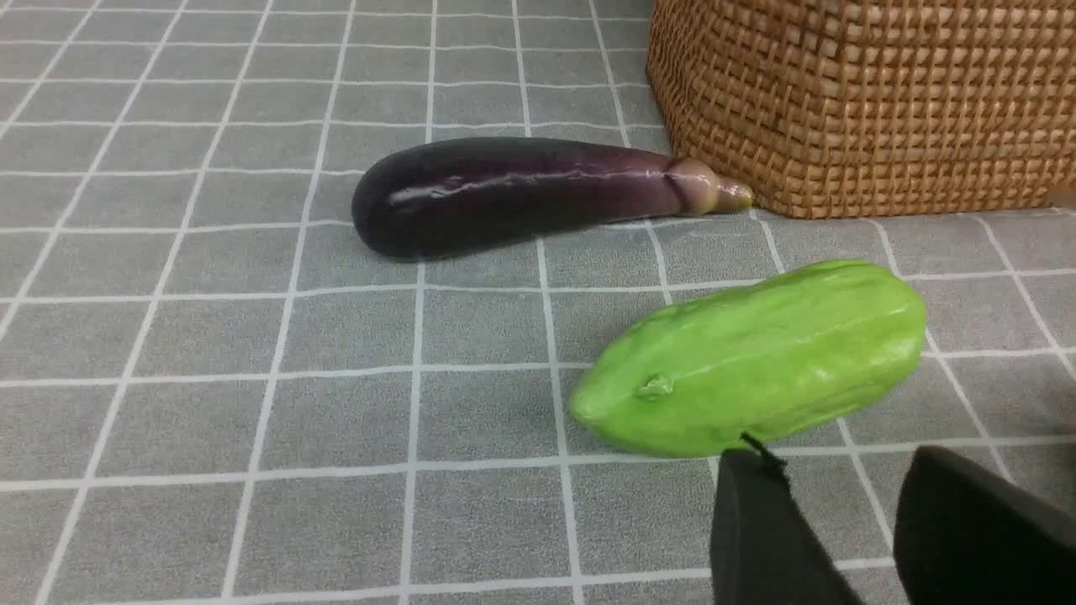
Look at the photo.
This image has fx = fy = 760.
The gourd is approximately 1.9 in in width.
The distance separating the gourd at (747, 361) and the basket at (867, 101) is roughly 5.7 in.
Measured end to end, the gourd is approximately 4.6 in.
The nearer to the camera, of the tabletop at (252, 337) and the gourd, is the gourd.
